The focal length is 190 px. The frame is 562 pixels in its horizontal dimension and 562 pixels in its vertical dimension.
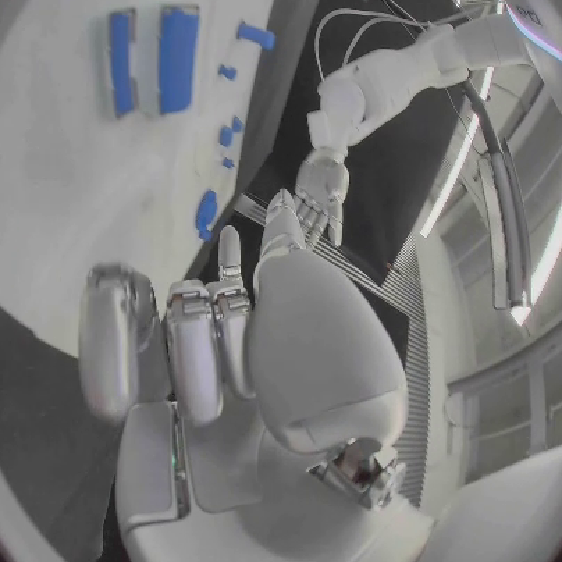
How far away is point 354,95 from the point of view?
0.222m

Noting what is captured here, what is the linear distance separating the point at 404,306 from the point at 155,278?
170.1 cm

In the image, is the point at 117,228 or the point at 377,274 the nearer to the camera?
the point at 117,228

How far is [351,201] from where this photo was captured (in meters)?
0.996

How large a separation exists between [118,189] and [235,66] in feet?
0.637

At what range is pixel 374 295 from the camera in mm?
1198

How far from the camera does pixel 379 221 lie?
102.9cm

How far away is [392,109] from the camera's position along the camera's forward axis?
242mm

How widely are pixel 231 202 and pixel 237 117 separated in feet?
0.817

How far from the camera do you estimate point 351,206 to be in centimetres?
102.0

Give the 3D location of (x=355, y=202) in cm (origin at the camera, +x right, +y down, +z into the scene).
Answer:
(43.1, -35.7, 99.3)

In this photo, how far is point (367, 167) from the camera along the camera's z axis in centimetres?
84.1

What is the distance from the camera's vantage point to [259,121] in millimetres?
415

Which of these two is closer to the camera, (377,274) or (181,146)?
(181,146)

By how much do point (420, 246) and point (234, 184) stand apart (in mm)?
2364

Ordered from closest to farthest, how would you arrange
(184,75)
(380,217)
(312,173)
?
(184,75)
(312,173)
(380,217)

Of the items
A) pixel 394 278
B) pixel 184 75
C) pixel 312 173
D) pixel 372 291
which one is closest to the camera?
pixel 184 75

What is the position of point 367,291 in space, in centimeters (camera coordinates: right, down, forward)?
(58.0, 6.3, 118.2)

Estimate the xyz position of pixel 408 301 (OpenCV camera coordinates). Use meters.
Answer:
(1.126, 0.163, 1.449)

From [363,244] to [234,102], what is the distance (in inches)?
44.37

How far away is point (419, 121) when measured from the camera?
23.53 inches

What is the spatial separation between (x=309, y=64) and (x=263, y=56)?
571mm

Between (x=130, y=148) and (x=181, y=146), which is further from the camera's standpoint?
(x=181, y=146)
